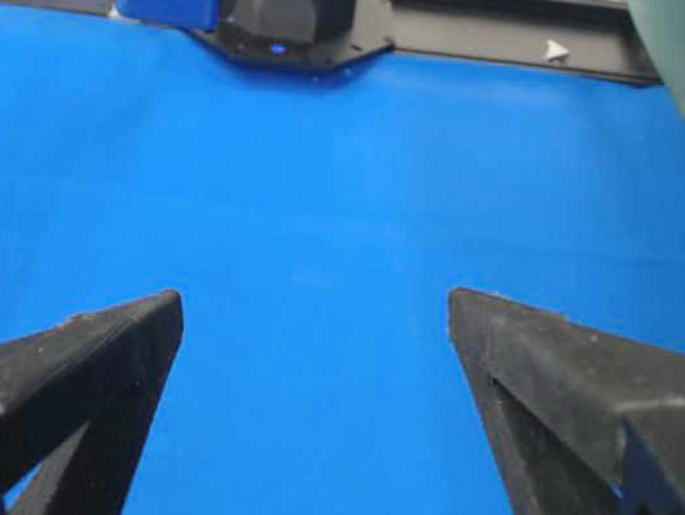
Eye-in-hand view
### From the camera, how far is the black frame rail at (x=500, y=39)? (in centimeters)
81.5 cm.

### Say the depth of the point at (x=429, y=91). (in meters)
0.718 m.

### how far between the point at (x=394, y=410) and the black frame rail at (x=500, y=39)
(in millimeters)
469 mm.

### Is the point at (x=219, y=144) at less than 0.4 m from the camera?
No.

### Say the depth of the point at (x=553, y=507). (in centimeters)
11.8 cm.

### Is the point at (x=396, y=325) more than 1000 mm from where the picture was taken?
No.

